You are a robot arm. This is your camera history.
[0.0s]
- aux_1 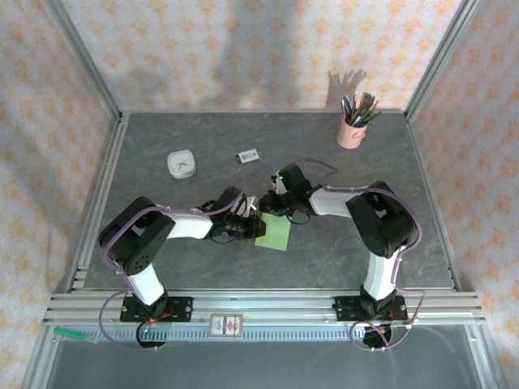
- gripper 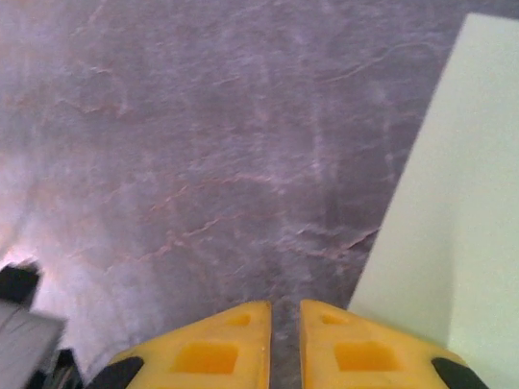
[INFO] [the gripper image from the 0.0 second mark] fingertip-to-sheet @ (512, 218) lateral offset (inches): right by 1.7
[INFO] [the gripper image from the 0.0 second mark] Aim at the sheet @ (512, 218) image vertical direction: up
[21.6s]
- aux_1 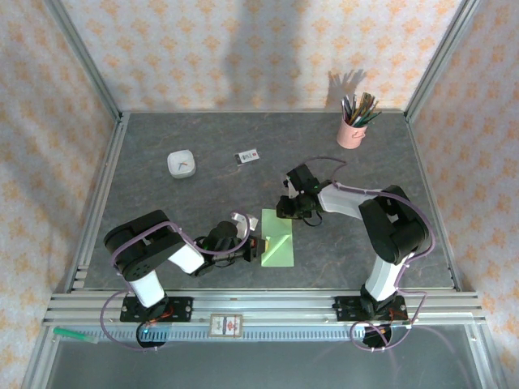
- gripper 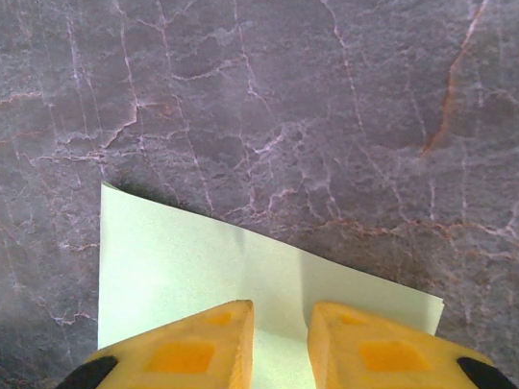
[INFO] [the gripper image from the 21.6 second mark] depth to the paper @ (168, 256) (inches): 4.2
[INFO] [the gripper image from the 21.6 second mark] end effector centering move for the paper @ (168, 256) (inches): left by 1.3; up by 0.2
